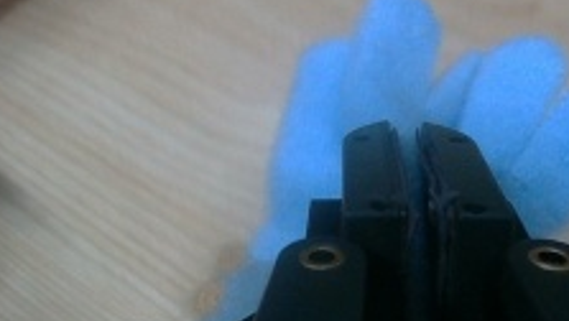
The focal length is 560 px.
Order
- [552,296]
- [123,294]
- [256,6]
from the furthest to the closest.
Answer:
[256,6] → [123,294] → [552,296]

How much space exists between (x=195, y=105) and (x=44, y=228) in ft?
0.22

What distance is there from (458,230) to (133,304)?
0.429 feet

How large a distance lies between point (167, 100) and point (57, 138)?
0.144 ft

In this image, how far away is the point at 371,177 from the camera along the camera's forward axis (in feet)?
0.28

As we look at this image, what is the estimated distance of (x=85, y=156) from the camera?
0.22 meters

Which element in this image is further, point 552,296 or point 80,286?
point 80,286

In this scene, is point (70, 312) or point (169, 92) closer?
point (70, 312)

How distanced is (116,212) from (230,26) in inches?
3.59

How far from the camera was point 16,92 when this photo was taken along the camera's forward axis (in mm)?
242

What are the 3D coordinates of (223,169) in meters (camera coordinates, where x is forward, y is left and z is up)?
(0.200, 0.021, -0.003)

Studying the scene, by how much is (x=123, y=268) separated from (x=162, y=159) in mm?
42

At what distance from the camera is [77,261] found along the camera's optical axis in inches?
7.59

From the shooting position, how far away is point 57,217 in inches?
8.02

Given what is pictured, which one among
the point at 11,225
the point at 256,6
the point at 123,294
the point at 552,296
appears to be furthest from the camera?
the point at 256,6

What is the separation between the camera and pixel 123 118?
222 millimetres

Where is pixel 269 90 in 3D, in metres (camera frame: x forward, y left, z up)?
(0.216, 0.005, 0.027)

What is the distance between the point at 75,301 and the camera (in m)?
0.18

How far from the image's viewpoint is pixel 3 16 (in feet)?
0.89

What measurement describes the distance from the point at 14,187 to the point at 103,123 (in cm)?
3.9

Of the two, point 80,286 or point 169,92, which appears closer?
point 80,286

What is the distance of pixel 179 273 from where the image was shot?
18.2cm

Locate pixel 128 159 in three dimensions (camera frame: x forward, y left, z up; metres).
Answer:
(0.211, 0.056, 0.001)
